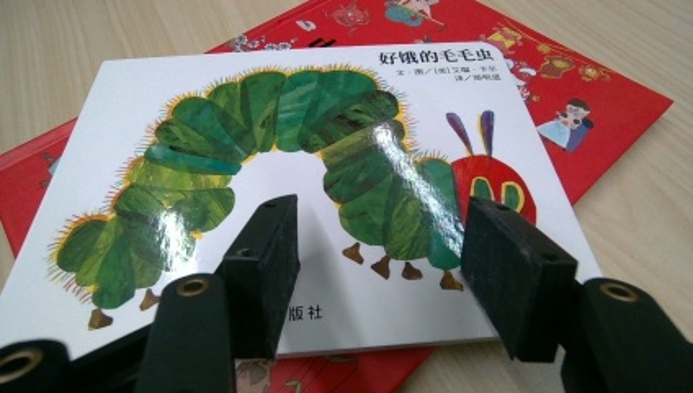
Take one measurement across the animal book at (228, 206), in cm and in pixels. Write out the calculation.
True span ≈ 16.0 cm
Opposite edges: (36, 217), (562, 187)
Span in pixels = √((562 − 36)² + (217 − 187)²) = 527 px
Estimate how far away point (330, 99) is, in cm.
14.5
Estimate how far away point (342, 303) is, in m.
0.091
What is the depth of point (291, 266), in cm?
8.8
